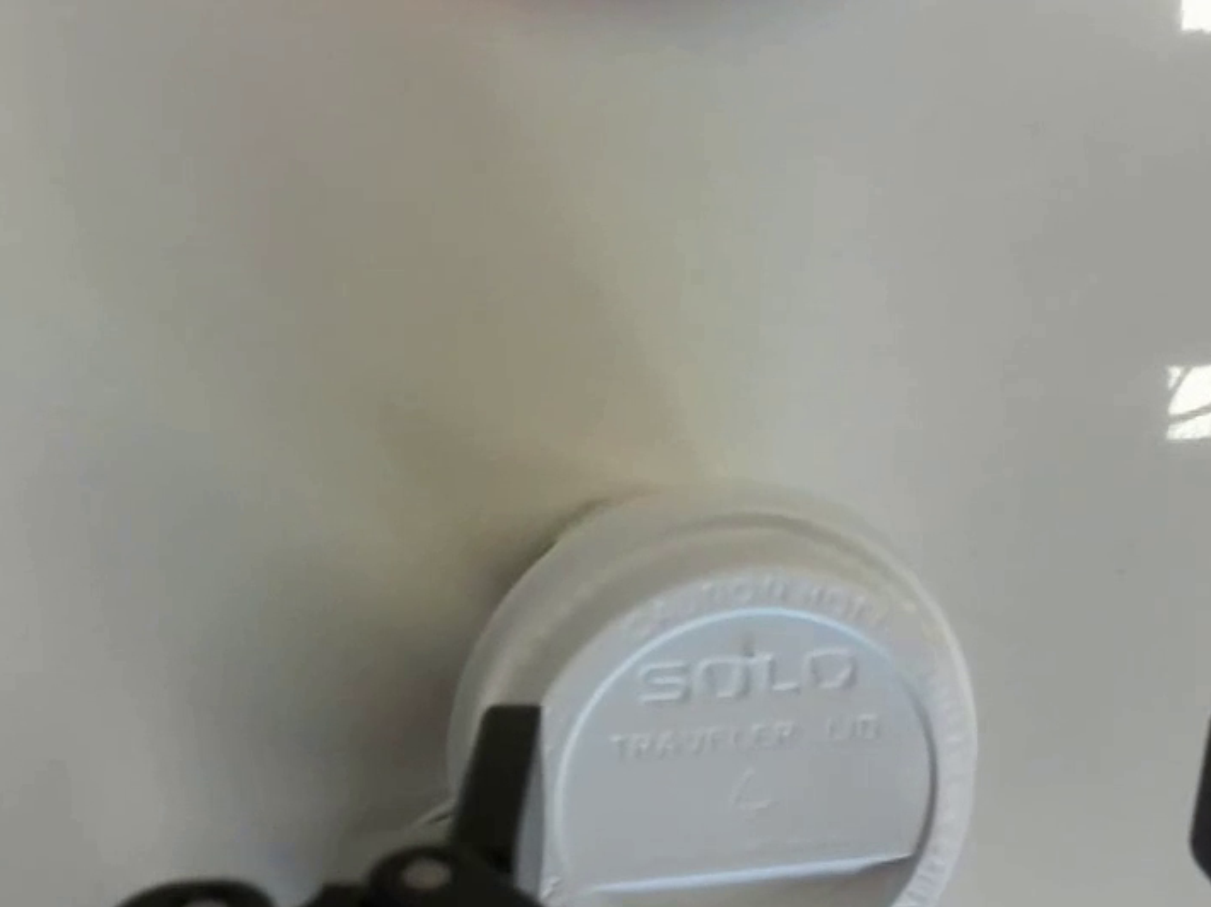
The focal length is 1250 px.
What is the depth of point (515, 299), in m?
0.30
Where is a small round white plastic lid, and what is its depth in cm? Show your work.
Position in the image: (725, 641)
Endpoints: (494, 617), (961, 838)
Apparent size = sqrt((961 - 494)**2 + (838 - 617)**2) = 517 px
Physical size ~ 8.4 cm
Depth = focal length * physical size / apparent size = 1250 * 8.4 / 517 = 20.3 cm
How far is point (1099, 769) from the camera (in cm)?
34.5
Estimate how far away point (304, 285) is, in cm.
29.2
